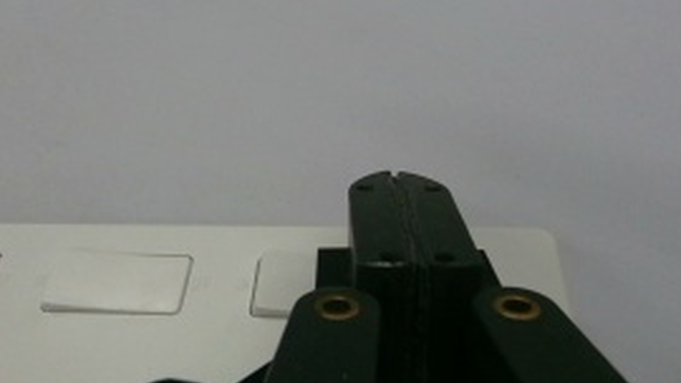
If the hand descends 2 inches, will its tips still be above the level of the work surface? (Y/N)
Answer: N
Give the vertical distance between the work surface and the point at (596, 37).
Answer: It's 0.0 inches up.
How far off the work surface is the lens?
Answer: It's 4.8 inches up.
